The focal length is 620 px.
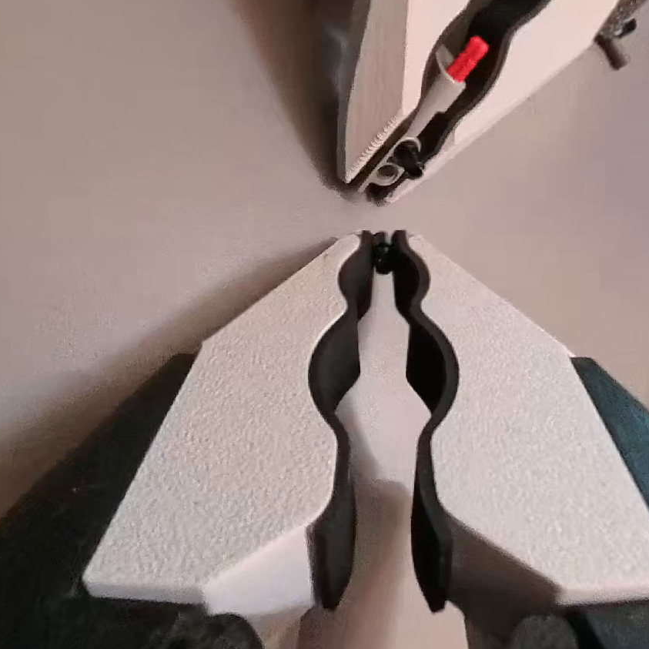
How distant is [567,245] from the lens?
0.607 feet

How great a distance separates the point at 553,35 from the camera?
139 millimetres

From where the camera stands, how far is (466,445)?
7.9cm

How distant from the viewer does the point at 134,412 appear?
8.8cm

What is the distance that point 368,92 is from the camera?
141mm

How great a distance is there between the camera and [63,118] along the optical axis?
0.464 ft

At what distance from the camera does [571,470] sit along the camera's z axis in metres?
0.075

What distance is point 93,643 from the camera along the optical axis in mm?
63

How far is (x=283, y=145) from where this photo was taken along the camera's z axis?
159mm
